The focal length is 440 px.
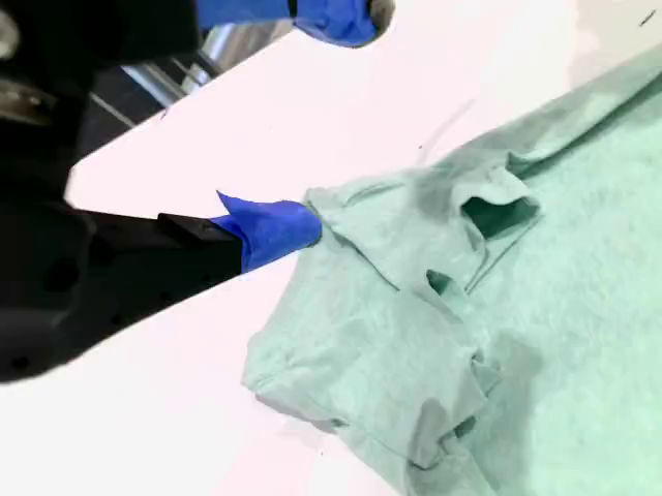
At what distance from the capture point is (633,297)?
12.5 cm
